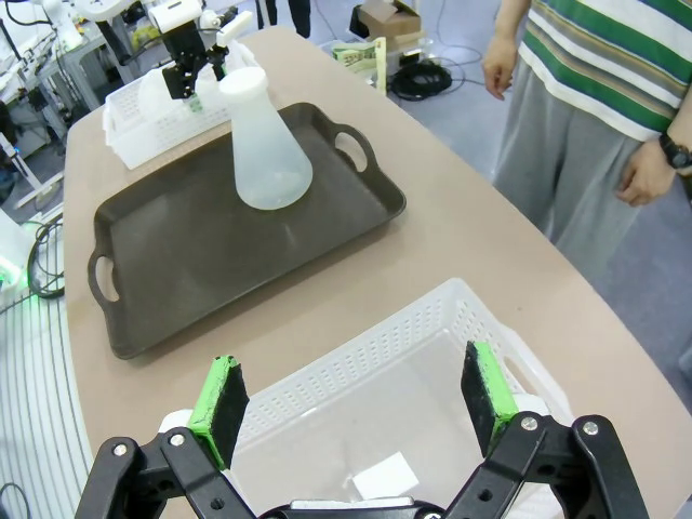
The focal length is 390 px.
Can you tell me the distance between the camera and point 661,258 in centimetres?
135.5

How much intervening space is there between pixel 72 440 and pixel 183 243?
0.395m

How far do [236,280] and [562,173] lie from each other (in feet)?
2.075

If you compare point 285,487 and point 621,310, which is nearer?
point 285,487

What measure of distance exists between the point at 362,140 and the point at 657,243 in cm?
167.0

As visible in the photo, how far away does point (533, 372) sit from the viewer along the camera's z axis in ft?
0.931

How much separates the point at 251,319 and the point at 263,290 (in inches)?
1.47

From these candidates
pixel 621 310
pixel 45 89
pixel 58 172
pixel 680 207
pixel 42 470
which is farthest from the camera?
pixel 58 172

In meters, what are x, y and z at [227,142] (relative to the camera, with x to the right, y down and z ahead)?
(-0.184, -0.195, 0.563)

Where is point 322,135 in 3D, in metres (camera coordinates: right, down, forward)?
(-0.037, -0.201, 0.566)

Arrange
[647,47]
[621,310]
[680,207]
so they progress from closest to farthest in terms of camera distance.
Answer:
[647,47] < [621,310] < [680,207]

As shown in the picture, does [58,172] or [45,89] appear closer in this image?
[45,89]

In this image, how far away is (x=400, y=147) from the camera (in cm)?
53.7

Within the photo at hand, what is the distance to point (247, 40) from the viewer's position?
0.813m

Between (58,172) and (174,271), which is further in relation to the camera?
(58,172)

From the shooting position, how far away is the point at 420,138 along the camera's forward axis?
542mm

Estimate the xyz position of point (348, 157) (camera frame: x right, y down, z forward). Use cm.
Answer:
(0.2, -15.6, 53.3)

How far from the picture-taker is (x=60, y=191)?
2021mm

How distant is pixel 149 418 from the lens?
0.370 m

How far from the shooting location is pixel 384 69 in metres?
1.807

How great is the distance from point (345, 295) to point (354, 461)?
0.175 m

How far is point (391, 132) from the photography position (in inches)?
21.88

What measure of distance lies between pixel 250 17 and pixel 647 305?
5.442ft
